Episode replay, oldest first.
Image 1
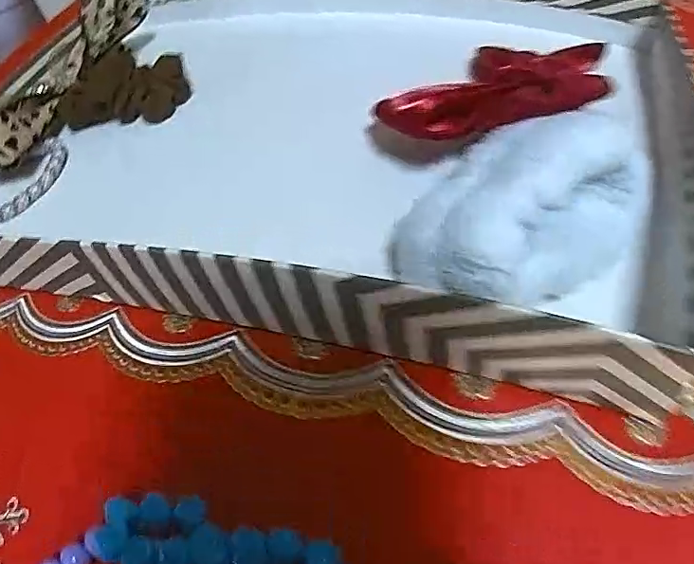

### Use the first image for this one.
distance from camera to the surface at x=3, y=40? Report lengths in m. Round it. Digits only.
0.81

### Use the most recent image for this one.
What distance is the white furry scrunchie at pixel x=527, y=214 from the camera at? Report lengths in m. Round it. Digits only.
0.14

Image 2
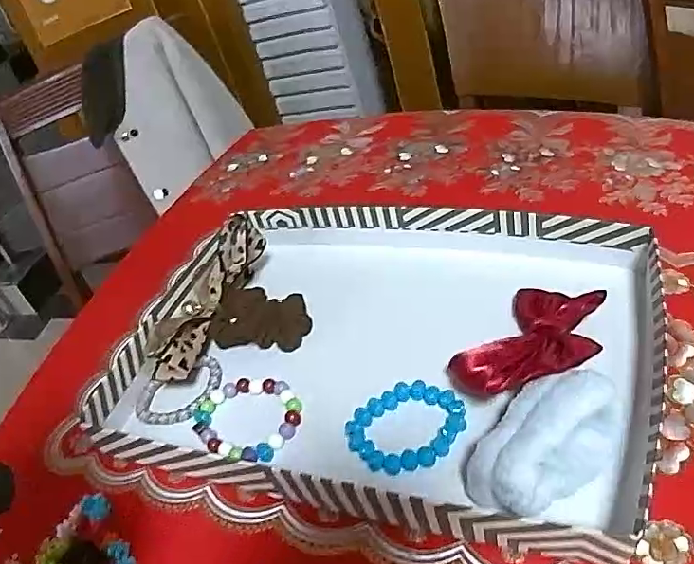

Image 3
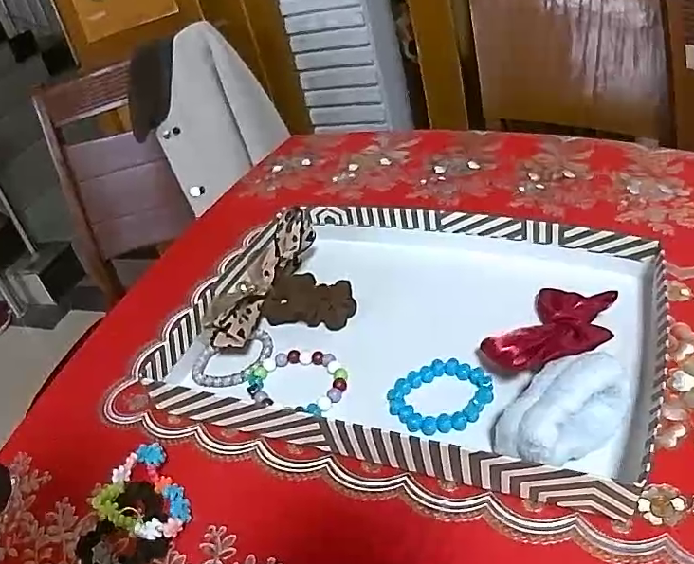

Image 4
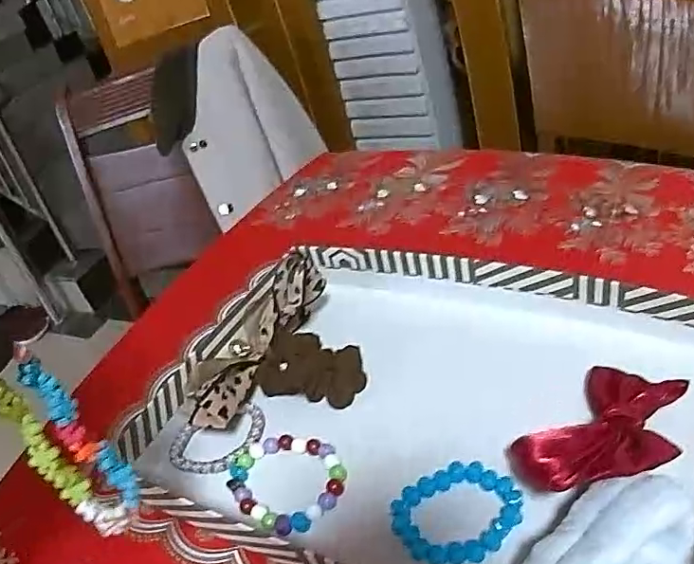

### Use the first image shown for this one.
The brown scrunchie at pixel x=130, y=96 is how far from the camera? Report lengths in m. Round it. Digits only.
0.27

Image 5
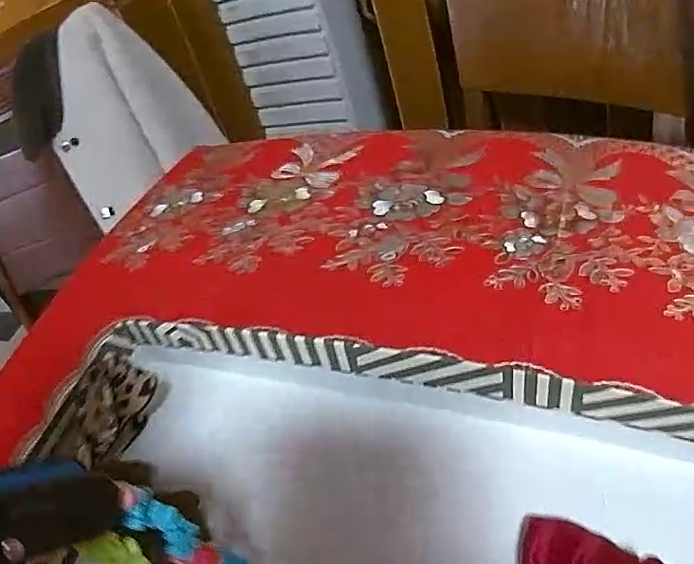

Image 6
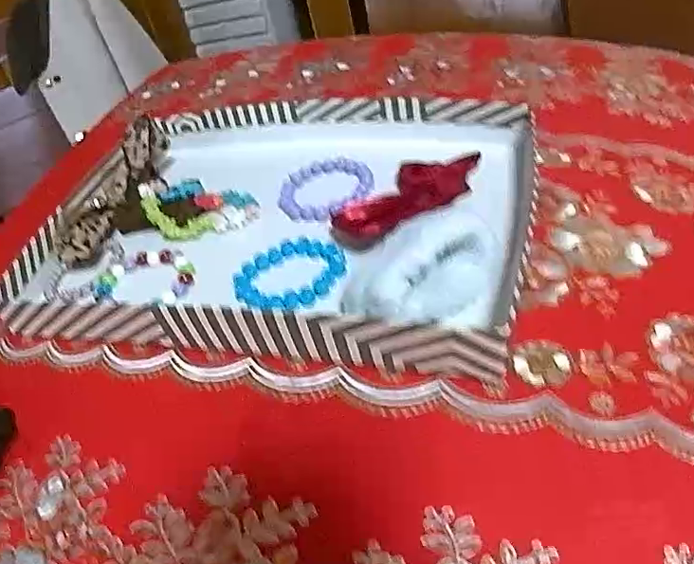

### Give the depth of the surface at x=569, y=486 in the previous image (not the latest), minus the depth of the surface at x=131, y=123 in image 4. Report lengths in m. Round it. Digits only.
-0.78

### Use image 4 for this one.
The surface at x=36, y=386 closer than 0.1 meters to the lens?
no

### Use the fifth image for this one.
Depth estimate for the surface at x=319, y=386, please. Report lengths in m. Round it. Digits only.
0.29

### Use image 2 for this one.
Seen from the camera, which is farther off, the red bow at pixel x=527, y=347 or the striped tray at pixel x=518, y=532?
red bow

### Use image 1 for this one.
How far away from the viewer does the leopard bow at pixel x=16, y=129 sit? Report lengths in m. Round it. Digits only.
0.25

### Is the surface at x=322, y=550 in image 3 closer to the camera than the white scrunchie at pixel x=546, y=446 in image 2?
no

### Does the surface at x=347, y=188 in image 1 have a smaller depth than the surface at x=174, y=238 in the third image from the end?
yes

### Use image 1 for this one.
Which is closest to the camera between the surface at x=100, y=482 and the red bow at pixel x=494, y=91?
surface at x=100, y=482

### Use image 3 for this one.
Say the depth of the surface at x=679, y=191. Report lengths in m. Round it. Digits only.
0.53

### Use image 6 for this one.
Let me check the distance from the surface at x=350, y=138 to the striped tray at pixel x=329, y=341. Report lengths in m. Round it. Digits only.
0.23

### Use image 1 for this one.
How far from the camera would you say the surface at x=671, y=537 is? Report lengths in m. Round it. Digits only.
0.12

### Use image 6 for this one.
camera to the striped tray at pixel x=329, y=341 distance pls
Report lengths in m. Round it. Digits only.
0.28

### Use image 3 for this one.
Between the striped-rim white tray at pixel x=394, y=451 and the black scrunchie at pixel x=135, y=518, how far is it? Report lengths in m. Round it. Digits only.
0.17

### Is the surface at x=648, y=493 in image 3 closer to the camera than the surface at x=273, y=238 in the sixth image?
yes

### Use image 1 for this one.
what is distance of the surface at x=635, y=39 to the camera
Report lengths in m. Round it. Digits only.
0.26

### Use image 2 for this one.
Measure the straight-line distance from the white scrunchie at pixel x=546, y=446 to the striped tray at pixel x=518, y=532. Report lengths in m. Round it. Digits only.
0.04

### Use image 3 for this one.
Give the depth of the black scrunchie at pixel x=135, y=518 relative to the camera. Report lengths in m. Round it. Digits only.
0.32

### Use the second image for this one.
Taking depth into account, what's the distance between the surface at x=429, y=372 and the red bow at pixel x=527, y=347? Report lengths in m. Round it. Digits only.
0.06

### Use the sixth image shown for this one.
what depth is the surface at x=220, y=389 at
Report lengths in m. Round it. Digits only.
0.30

